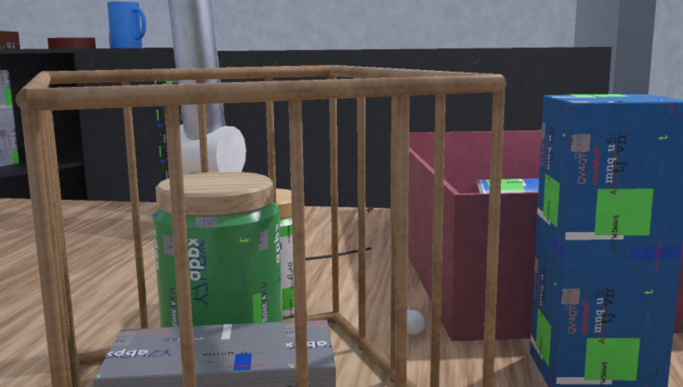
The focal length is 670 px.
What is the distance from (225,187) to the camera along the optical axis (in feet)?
1.395

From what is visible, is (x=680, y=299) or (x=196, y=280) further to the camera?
(x=680, y=299)

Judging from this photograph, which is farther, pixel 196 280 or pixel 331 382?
pixel 196 280

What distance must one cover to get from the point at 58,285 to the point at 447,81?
8.21 inches

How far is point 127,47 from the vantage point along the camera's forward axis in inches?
61.22

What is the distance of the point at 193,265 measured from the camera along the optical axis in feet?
1.356

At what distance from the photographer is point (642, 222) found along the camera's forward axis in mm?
419

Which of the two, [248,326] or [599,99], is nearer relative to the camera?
[248,326]

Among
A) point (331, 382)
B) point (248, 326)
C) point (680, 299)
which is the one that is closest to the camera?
point (331, 382)

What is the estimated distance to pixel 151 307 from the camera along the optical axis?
0.615 m

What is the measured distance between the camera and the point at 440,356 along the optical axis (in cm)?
51.1

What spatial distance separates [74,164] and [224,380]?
120.9cm

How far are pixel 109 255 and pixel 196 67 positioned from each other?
0.238m

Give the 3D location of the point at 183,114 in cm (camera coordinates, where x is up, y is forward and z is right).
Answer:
(9.3, 79.4, -18.7)

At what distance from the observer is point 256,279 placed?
1.400 feet

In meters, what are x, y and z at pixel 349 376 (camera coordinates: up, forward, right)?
(-0.132, 0.481, 0.005)

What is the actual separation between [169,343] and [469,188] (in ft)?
1.962

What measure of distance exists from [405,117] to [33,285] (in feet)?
1.698

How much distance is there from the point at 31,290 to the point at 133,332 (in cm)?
33.0

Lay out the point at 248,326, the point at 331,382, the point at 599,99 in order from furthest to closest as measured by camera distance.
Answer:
the point at 599,99 → the point at 248,326 → the point at 331,382

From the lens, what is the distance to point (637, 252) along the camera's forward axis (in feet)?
1.390

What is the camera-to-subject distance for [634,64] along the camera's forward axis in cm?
180.9

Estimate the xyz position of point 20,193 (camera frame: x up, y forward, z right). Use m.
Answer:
(-0.001, 1.640, -0.785)
